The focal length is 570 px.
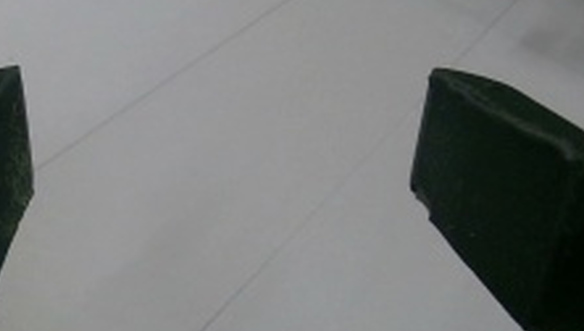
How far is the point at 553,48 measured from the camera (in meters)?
0.348

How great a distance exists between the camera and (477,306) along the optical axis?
9.00 inches

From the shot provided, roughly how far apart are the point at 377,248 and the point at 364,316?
1.19 inches

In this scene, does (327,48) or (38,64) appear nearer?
(38,64)

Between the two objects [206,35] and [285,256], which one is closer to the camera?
[285,256]

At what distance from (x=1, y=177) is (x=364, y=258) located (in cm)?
16.1

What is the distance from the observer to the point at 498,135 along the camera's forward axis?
0.097 meters

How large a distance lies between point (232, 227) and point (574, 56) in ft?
0.764

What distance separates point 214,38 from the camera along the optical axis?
0.288m

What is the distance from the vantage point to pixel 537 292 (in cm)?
9.1

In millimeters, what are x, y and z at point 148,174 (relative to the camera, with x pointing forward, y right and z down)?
(227, -59, 4)

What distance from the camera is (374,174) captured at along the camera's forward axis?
0.257 m

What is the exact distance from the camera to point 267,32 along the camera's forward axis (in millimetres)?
301

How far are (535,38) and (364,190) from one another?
0.556ft

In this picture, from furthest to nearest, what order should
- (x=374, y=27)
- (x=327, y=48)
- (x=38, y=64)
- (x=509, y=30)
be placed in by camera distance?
(x=509, y=30)
(x=374, y=27)
(x=327, y=48)
(x=38, y=64)

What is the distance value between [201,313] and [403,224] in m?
0.093

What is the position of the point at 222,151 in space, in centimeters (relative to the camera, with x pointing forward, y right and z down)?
(24.4, -3.1, -0.6)

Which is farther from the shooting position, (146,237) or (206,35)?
(206,35)

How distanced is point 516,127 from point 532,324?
3.0cm

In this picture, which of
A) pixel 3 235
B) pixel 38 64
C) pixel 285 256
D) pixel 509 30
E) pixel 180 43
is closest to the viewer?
pixel 3 235

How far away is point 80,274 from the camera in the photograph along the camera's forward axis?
19.3 centimetres

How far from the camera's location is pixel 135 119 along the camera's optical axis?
24.3cm

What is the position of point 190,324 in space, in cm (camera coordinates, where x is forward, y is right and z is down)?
(19.3, -3.5, 5.5)
